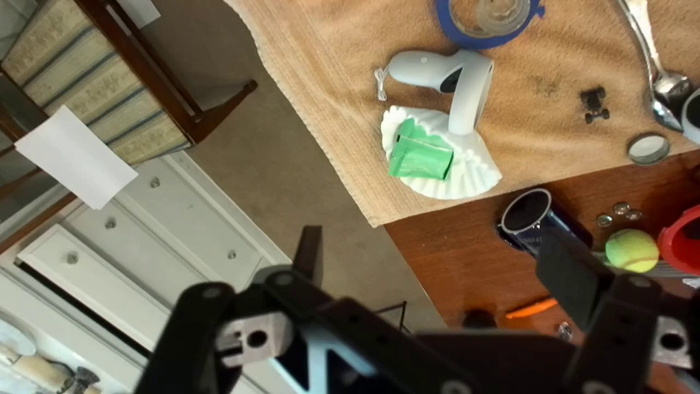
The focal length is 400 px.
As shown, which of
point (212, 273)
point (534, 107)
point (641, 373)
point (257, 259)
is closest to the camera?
point (641, 373)

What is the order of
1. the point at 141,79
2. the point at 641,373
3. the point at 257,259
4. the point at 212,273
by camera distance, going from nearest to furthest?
the point at 641,373, the point at 141,79, the point at 212,273, the point at 257,259

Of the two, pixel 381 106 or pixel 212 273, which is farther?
pixel 212 273

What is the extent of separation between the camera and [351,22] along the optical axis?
496 millimetres

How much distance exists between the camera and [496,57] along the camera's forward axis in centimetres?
48.3

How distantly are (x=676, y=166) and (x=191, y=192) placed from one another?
5.368ft

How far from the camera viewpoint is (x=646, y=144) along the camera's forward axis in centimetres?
50.1

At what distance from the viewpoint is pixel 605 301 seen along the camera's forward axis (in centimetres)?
9.8

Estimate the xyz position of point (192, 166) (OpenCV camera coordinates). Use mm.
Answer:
(-710, -141, 1772)

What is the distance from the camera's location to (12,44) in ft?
3.55

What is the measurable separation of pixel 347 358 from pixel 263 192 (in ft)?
5.76

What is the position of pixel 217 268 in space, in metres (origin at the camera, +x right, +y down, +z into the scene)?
(-0.567, 0.293, 1.685)

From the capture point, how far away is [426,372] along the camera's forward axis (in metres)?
0.07

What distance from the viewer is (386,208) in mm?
671

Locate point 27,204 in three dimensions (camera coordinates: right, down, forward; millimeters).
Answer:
(-1056, 19, 1303)

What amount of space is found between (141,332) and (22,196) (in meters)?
0.59

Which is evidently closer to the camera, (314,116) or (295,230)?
(314,116)

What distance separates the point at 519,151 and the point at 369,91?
22.2 centimetres

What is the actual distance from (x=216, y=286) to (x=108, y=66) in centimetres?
115.5

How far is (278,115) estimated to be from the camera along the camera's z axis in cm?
152.9

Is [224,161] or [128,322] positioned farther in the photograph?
[224,161]

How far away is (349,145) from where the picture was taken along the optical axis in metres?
0.61

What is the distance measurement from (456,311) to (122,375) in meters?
1.09
